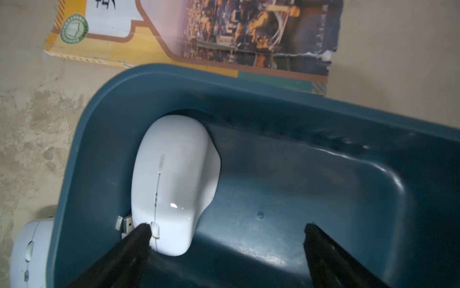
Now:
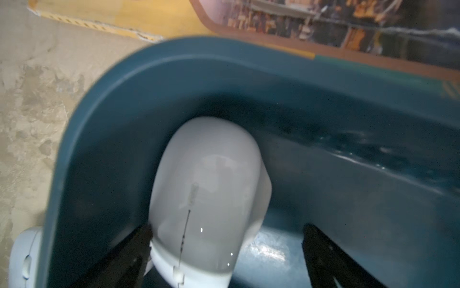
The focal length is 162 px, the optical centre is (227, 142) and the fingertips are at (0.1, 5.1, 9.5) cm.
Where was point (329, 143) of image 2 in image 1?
[256, 127]
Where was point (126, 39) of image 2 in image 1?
[116, 68]
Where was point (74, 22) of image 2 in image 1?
[78, 59]
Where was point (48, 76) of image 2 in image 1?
[54, 97]
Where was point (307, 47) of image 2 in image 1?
[233, 67]
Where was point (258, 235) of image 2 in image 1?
[215, 197]
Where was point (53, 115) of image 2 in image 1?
[57, 127]
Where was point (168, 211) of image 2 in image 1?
[145, 178]
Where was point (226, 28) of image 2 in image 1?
[182, 58]
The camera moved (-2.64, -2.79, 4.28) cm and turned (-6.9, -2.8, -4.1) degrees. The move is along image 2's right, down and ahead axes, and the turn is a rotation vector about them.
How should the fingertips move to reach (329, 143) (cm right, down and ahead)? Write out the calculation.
In image 1: (256, 127)
Lens distortion: small
With the camera's turn undone = (256, 127) rotated by (6.9, 2.8, 4.1) degrees = (267, 109)
Disparity in x = 267 - 329 = -62 px
Pixels from centre = 267 - 227 = 40 px
Depth = (focal length * move right - pixels from centre * move ahead) / disparity = (162 * (-2.64) - 40 * 4.28) / (-62) = (-427.68 - 171.2) / (-62) = -598.88 / (-62) = 9.7 cm
Right of the camera = (x - centre x) * depth / focal length = (329 - 227) * 9.7 / 162 = 6.1 cm
Down from the camera = (y - centre y) * depth / focal length = (143 - 142) * 9.7 / 162 = 0.1 cm
From the fingertips = (right, down, depth) - fingertips = (6.1, 0.1, 9.7) - (0.1, 5.1, 9.5) = (6.0, -5.0, 0.2) cm
Between the fingers? no
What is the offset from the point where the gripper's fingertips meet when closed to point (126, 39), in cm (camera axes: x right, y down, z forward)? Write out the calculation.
In image 1: (116, 68)
Lens distortion: small
With the camera's turn undone = (116, 68) rotated by (6.9, 2.8, 4.1) degrees = (127, 38)
Disparity in x = 127 - 126 = 1 px, too small to triangulate
Estimated depth ≈ 11.7 cm
Right of the camera ≈ -7.3 cm
Down from the camera ≈ -6.9 cm
From the fingertips = (right, down, depth) - fingertips = (-7.3, -6.9, 11.7) - (0.1, 5.1, 9.5) = (-7.4, -12.0, 2.2) cm
Between the fingers? no
